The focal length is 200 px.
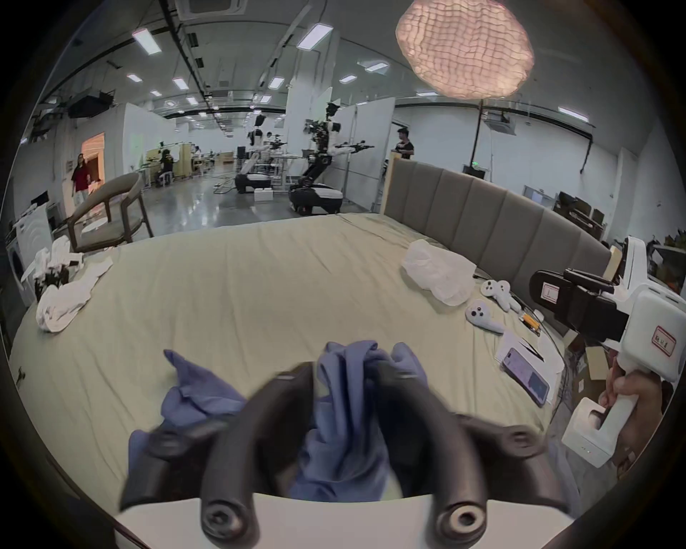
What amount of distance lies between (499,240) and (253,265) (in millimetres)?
868

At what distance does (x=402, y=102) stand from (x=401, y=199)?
27.171 ft

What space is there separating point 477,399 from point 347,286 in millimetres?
395

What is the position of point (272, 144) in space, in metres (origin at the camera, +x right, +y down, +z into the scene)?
(-1.305, -2.389, 3.068)

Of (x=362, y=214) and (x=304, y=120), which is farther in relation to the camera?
(x=304, y=120)

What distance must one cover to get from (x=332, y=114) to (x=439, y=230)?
2276mm

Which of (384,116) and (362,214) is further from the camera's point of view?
(384,116)

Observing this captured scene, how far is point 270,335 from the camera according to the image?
35.0cm

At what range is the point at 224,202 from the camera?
9.387 ft

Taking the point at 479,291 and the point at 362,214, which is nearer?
the point at 479,291

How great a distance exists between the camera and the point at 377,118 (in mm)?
2290

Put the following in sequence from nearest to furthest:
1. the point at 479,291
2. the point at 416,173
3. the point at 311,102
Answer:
the point at 479,291 < the point at 416,173 < the point at 311,102

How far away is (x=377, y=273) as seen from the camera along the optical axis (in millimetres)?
589

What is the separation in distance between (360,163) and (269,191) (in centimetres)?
150.9

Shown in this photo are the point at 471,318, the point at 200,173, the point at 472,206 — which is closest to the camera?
the point at 471,318

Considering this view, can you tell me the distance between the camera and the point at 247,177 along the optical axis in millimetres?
3156

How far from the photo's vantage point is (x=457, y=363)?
0.34m

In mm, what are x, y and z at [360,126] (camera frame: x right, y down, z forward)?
(273, -2354, 2653)

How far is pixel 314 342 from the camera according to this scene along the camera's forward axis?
355 millimetres

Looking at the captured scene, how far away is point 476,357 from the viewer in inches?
14.13

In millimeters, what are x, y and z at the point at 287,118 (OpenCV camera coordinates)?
(-1524, -4229, 4286)

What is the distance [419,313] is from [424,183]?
70.6cm

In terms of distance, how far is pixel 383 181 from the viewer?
2.64 m
